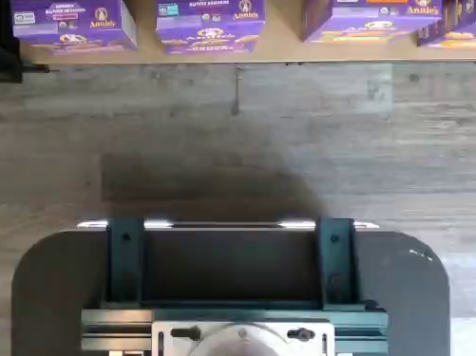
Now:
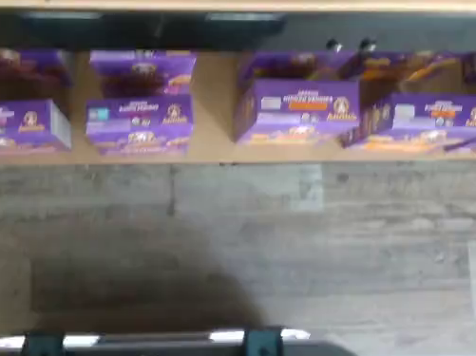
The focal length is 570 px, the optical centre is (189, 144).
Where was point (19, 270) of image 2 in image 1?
[90, 164]
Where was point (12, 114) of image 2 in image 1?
[83, 10]
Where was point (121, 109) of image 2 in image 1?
[191, 4]
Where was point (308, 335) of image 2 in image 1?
[377, 226]
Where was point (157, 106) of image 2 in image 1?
[227, 1]
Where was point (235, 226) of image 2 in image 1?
[299, 126]
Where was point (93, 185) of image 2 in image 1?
[158, 84]
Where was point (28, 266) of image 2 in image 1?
[98, 161]
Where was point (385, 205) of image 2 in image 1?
[457, 105]
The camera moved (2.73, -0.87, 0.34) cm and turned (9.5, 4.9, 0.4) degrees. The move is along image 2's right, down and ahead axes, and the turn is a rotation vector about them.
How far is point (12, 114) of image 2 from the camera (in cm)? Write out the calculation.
Match in image 1: (83, 10)
Lens distortion: small
With the camera's turn undone = (83, 10) rotated by (-9.5, -4.9, -0.4) degrees = (34, 106)
Parallax in x = 34 - 12 = 22 px
Pixels from centre = 34 - 189 = -155 px
Depth = (focal length · move right - pixels from centre · move ahead) / parallax = (570 · 2.73 - (-155) · 0.34) / 22 = (1556.1 - (-52.7)) / 22 = 1608.8 / 22 = 73.1 cm
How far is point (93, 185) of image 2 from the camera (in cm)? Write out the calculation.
Match in image 1: (158, 84)
Lens distortion: small
With the camera's turn undone = (158, 84) rotated by (-9.5, -4.9, -0.4) degrees = (109, 179)
Parallax in x = 109 - 93 = 16 px
Pixels from centre = 109 - 189 = -80 px
Depth = (focal length · move right - pixels from centre · move ahead) / parallax = (570 · 2.73 - (-80) · 0.34) / 16 = (1556.1 - (-27.2)) / 16 = 1583.3 / 16 = 99.0 cm
